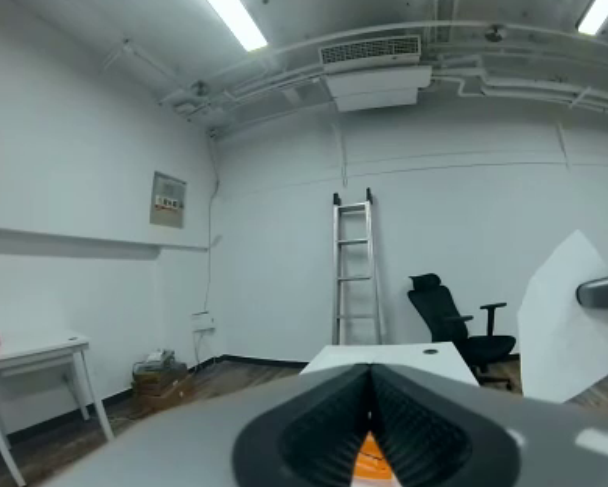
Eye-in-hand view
Relative to the camera, pixel (371, 320) sits at a depth of 2.05 meters.
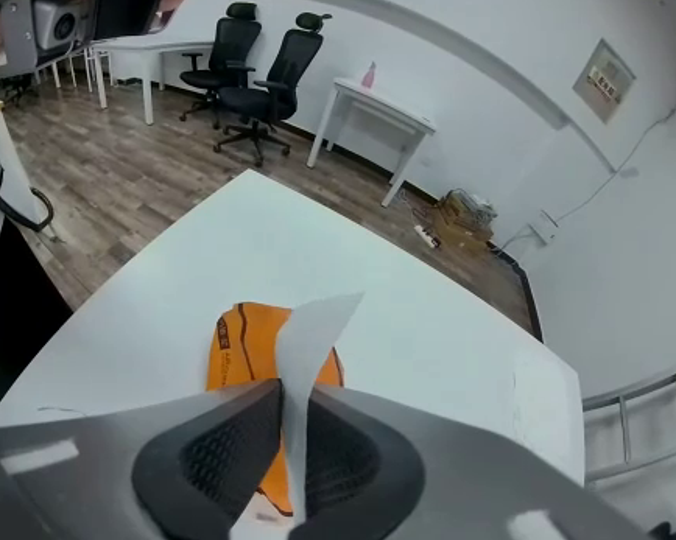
Relative to the camera, pixel (480, 417) sits at a depth of 0.25 meters.
